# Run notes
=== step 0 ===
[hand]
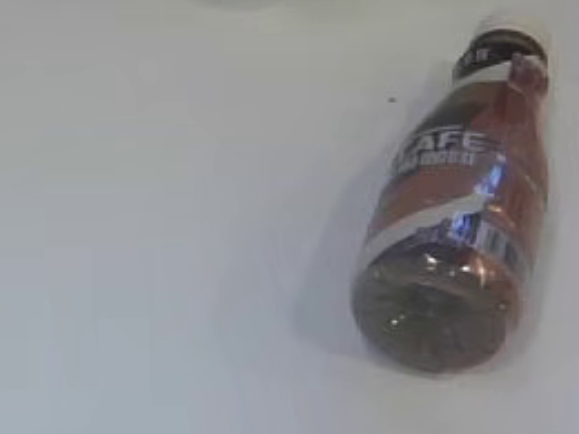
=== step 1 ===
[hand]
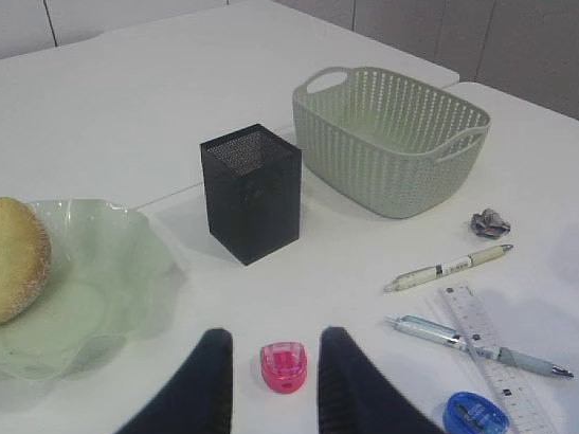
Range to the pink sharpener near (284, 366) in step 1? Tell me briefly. Somewhere near 16.1 inches.
